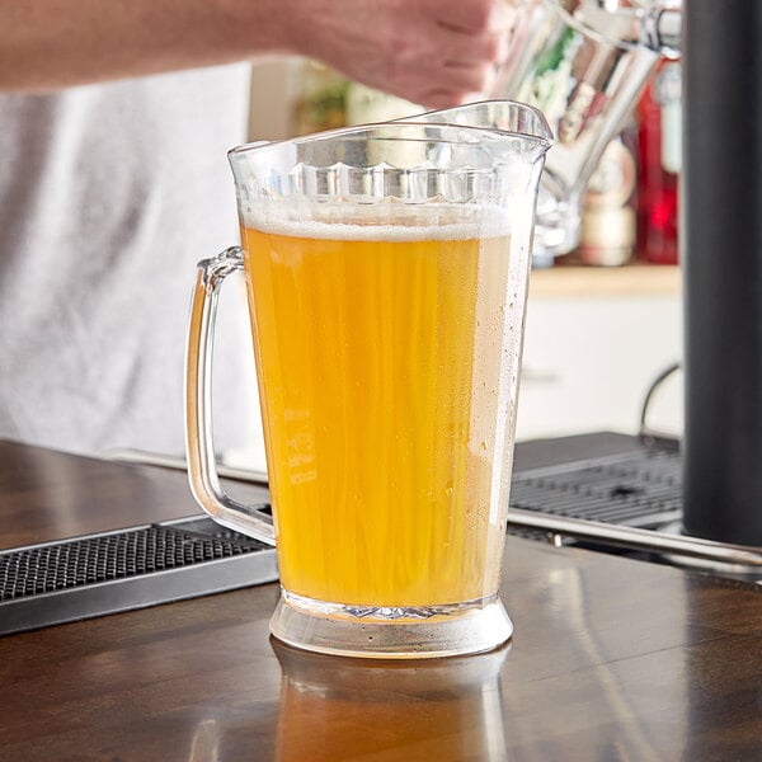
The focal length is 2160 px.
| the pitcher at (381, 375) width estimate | 13cm. |
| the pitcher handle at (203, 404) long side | 12cm. |
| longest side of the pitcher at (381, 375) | 22cm. |
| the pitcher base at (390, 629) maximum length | 10cm. |
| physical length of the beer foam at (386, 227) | 11cm. |
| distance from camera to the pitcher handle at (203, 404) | 97cm. |
